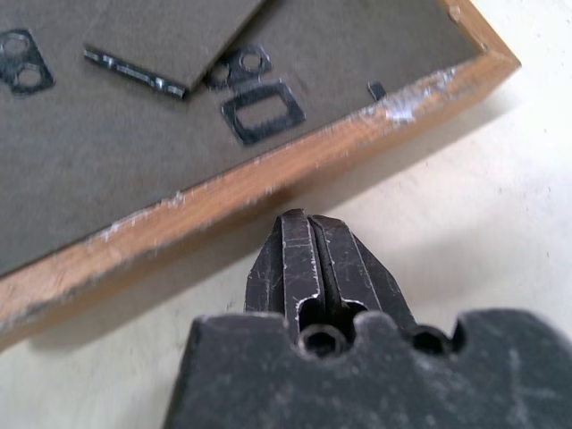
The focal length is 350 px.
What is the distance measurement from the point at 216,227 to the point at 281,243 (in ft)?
0.081

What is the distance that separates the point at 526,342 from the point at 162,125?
9.6 cm

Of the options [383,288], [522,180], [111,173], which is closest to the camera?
[383,288]

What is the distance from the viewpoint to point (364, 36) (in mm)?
124

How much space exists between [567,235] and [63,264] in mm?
159

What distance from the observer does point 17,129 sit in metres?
0.095

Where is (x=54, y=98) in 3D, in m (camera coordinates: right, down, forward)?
(-0.064, -0.033, 0.099)

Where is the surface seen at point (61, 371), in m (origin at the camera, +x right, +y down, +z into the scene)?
(-0.060, 0.043, 0.096)

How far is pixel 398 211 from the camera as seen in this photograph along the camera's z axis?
122 millimetres

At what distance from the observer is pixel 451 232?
12.1cm

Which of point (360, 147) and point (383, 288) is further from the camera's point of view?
point (360, 147)

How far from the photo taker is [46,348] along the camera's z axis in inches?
3.76

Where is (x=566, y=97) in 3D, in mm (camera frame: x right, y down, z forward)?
(119, -49, 146)

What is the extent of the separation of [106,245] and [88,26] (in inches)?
2.79

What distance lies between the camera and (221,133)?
103 millimetres

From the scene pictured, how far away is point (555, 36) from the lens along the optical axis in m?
0.156

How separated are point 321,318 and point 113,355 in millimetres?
65

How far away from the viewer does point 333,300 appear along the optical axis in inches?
2.60

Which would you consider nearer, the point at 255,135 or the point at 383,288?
the point at 383,288

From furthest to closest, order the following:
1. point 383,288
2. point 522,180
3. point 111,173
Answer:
point 522,180
point 111,173
point 383,288

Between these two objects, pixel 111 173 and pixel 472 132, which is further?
pixel 472 132

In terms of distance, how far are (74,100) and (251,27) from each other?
6.1 cm

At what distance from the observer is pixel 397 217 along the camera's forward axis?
0.122 metres
